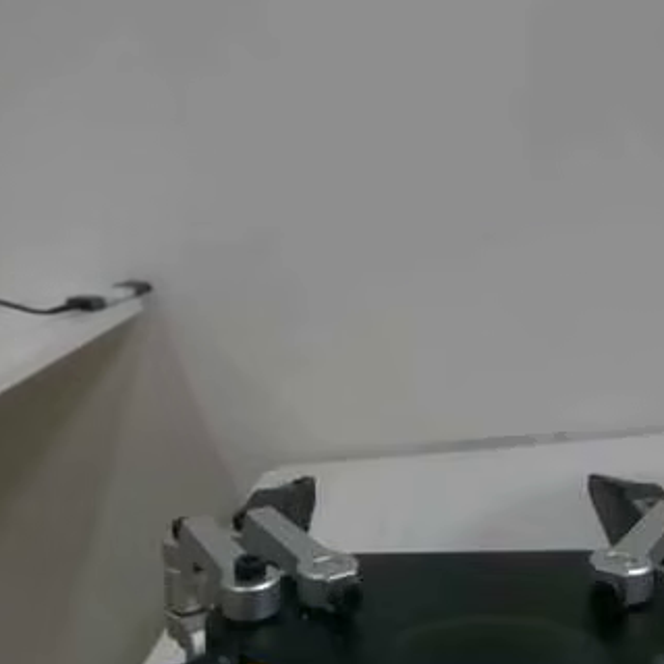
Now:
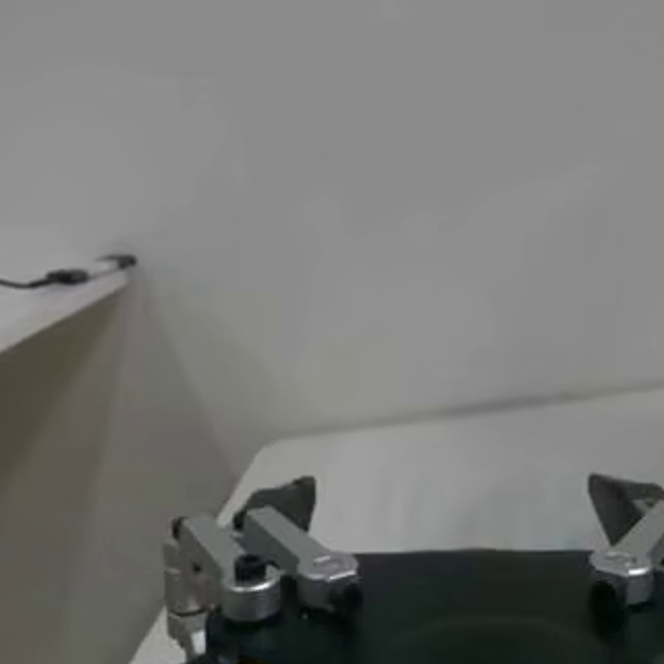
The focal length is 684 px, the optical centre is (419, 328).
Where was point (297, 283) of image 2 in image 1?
[306, 316]
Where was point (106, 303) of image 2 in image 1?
[121, 329]
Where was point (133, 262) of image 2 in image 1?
[149, 289]
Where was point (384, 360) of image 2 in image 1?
[387, 393]
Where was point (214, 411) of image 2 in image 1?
[221, 435]
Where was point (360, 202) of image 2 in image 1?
[369, 241]
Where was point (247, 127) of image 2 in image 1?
[264, 165]
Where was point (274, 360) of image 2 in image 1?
[281, 388]
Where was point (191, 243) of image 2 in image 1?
[206, 273]
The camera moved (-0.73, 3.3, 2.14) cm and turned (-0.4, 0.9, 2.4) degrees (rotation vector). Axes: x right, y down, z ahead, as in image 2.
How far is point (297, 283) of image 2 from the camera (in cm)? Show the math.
Match in image 1: (306, 316)
Lens distortion: small
Without the rotation = (306, 316) rotated by (0.4, -0.9, -2.4) degrees = (294, 316)
Disparity in y = 316 - 283 = 33 px
Pixels from centre = 316 - 328 = -12 px
Depth = (focal length * move down - pixels from centre * move ahead) / disparity = (684 * 3.3 - (-12) * 2.14) / 33 = (2257.2 - (-25.68)) / 33 = 2282.88 / 33 = 69.2 cm
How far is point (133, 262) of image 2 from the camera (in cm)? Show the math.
Match in image 1: (149, 289)
Lens distortion: small
Without the rotation = (149, 289) rotated by (0.4, -0.9, -2.4) degrees = (135, 296)
Disparity in y = 296 - 262 = 34 px
Pixels from centre = 296 - 328 = -32 px
Depth = (focal length * move down - pixels from centre * move ahead) / disparity = (684 * 3.3 - (-32) * 2.14) / 34 = (2257.2 - (-68.48)) / 34 = 2325.68 / 34 = 68.4 cm
